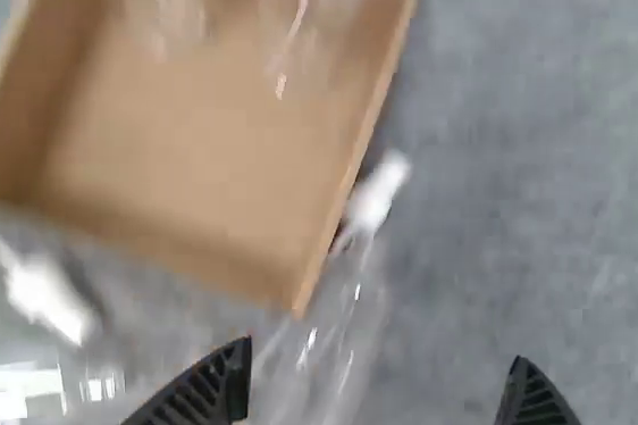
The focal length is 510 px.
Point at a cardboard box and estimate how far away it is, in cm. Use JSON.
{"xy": [166, 159], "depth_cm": 26.4}
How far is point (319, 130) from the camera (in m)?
0.28
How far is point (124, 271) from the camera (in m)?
0.26
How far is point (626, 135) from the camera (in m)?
0.30
